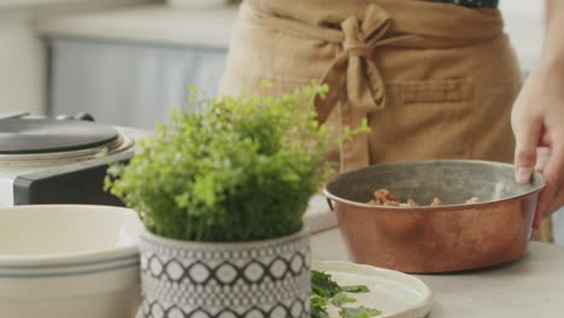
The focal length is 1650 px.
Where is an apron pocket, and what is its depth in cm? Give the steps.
Pixel: (424, 122)
Edges: (370, 139), (473, 105)
Span in the image = sqrt((473 - 370)**2 + (139 - 105)**2) = 108 px
Physical span ~ 14.5 cm
Depth = focal length * physical span / span in the image = 1650 * 14.5 / 108 = 221.5 cm
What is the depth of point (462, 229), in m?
1.66
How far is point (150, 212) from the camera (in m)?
1.38
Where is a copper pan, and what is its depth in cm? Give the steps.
Pixel: (435, 225)
Edges: (336, 216), (534, 211)
Span in the image = sqrt((534 - 336)**2 + (216 - 211)**2) = 198 px
Physical span ~ 20.2 cm
Depth = focal length * physical span / span in the image = 1650 * 20.2 / 198 = 168.3 cm
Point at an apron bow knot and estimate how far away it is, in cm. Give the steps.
Pixel: (357, 65)
Edges: (323, 122), (374, 4)
Span in the image = sqrt((374 - 323)**2 + (122 - 4)**2) = 129 px
Physical span ~ 16.7 cm
Depth = focal length * physical span / span in the image = 1650 * 16.7 / 129 = 213.6 cm
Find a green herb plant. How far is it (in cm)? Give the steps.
Pixel: (228, 169)
Edges: (119, 198), (363, 128)
Span in the image = sqrt((363 - 119)**2 + (198 - 128)**2) = 254 px
Physical span ~ 20.9 cm
Depth = focal length * physical span / span in the image = 1650 * 20.9 / 254 = 135.8 cm
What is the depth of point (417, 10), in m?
2.16
